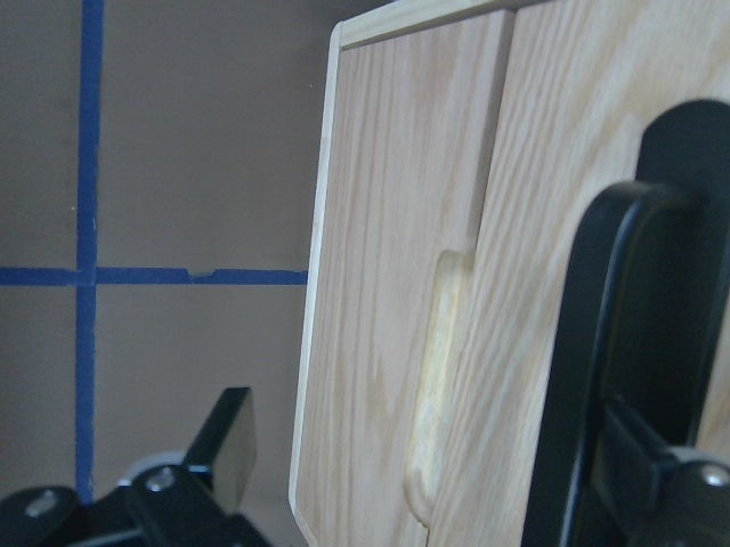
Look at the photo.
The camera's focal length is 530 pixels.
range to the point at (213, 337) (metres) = 0.339
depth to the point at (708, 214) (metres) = 0.128
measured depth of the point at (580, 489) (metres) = 0.131
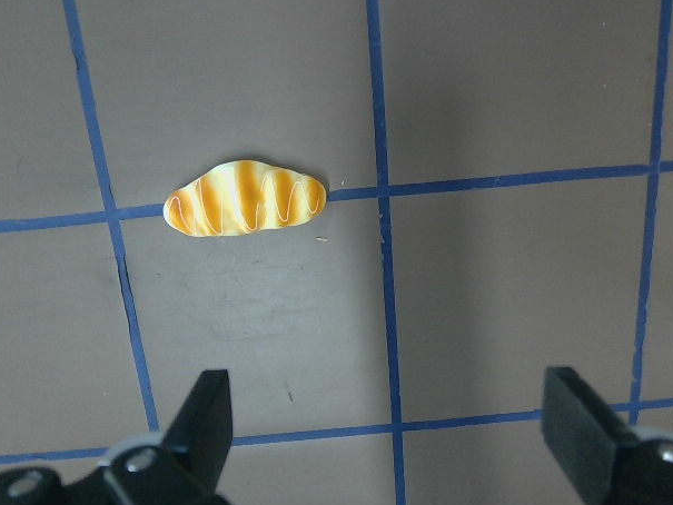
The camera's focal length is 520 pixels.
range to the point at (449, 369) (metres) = 0.504
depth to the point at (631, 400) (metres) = 0.515
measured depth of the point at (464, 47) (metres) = 0.423
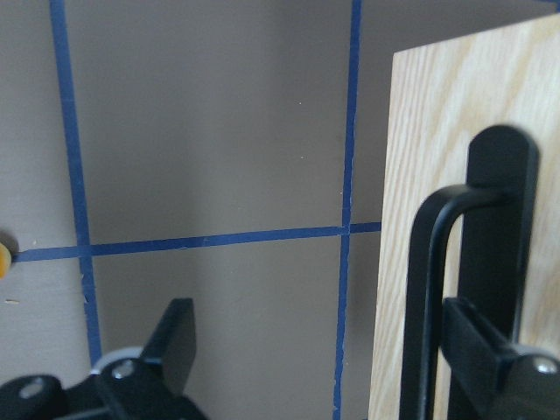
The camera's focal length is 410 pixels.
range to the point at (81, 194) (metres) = 0.330
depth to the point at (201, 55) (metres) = 0.333
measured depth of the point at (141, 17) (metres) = 0.313
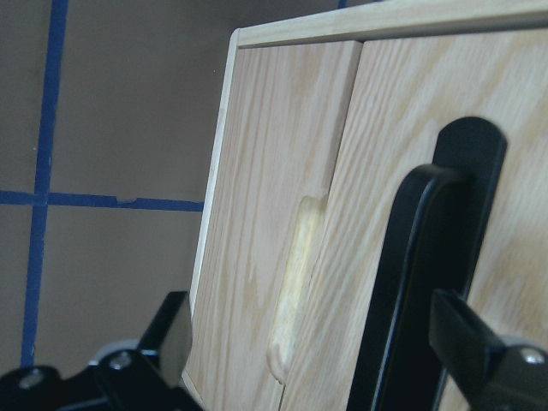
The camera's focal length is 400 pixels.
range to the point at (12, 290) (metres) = 0.310
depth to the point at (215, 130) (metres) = 0.359
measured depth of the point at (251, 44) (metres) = 0.312
